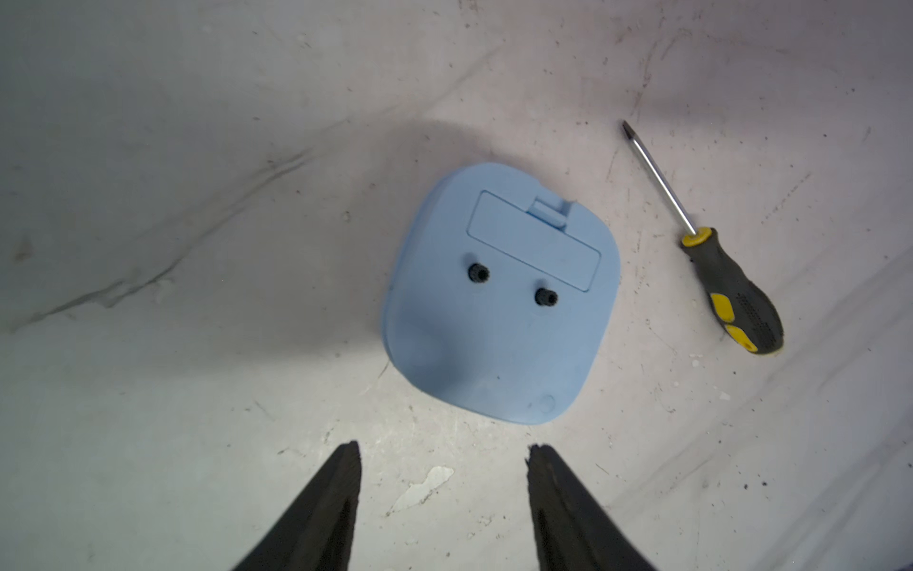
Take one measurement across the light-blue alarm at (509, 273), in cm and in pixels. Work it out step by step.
Actual span ≈ 8.6 cm
Edges: (457, 406), (543, 187)
Apparent span = √((543 − 457)² + (406 − 187)²) = 235 px
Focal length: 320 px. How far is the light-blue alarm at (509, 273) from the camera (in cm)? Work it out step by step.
Depth = focal length × actual span ÷ apparent span = 320 × 8.6 ÷ 235 = 11.7 cm
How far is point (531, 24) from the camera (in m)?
0.159
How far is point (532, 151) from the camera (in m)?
0.164
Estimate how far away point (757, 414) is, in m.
0.222
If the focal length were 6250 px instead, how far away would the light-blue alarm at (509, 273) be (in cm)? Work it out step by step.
Depth = focal length × actual span ÷ apparent span = 6250 × 8.6 ÷ 235 = 228.7 cm
